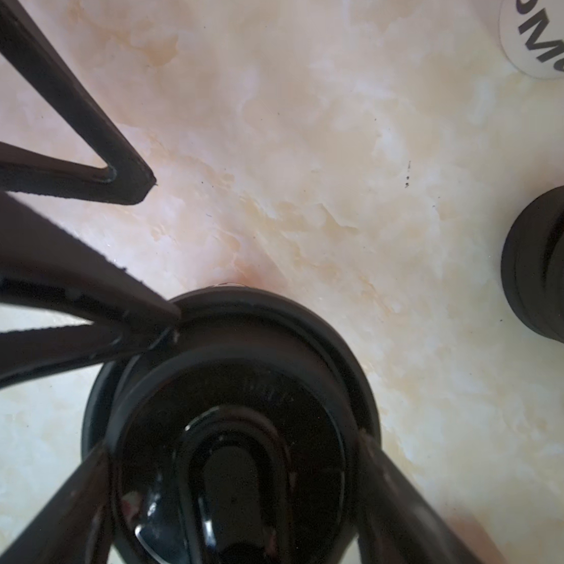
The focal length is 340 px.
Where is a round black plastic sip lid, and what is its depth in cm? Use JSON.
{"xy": [229, 417], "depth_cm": 8.6}
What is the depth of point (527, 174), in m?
0.205
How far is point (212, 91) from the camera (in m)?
0.200
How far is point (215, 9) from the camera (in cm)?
19.7
